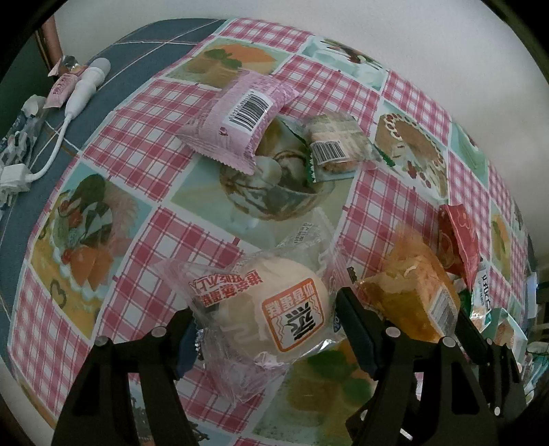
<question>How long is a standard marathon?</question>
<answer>A standard marathon is 42.195 kilometres long.</answer>
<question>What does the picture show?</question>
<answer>A black gripper reaches toward a round item in clear wrapping on a patterned tablecloth, with several other packets around it.</answer>
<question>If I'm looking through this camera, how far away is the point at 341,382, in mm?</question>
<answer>115 mm</answer>
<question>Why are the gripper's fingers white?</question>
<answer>The gripper's fingers are actually black.</answer>
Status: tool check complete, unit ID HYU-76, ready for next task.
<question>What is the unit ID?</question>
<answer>HYU-76</answer>
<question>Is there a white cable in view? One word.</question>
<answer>Yes</answer>
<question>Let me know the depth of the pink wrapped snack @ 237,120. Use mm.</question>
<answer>119 mm</answer>
